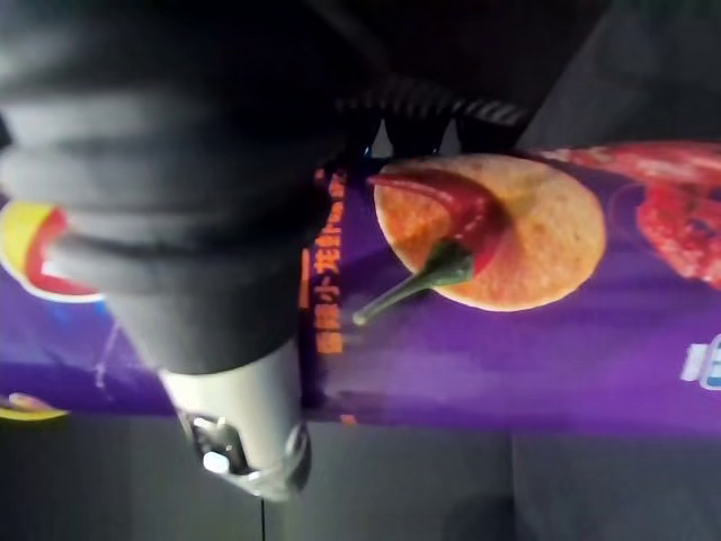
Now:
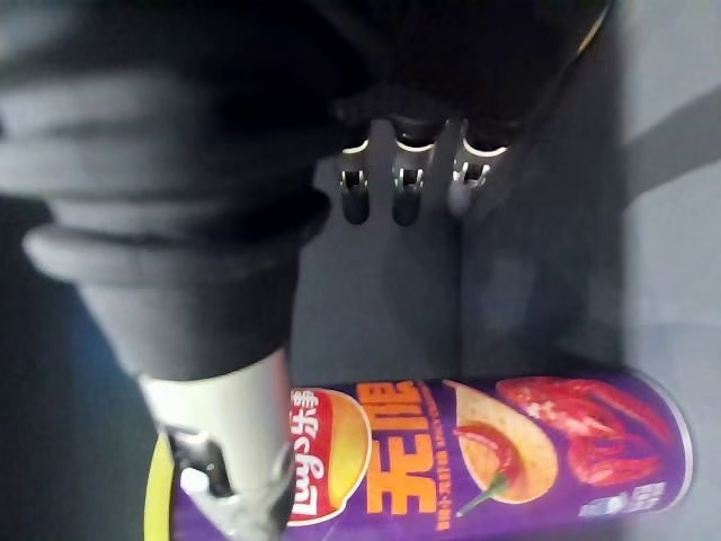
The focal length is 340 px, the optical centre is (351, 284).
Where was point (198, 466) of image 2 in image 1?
on the gripper
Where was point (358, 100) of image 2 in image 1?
on the gripper
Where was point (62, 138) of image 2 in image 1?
on the gripper
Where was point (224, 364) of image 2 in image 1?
on the gripper
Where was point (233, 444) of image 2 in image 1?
on the gripper
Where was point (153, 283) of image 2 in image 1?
on the gripper
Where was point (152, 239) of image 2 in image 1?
on the gripper
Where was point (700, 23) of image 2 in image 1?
out of view
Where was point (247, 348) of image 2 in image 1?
on the gripper
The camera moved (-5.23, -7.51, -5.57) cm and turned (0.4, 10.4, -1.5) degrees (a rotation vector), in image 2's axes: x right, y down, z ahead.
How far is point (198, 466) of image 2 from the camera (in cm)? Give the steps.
Same point in image 1: it moves with the camera, so can't triangulate
Estimated depth ≈ 7.5 cm
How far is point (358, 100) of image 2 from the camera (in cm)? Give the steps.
Same point in image 1: it moves with the camera, so can't triangulate
Estimated depth ≈ 6.1 cm
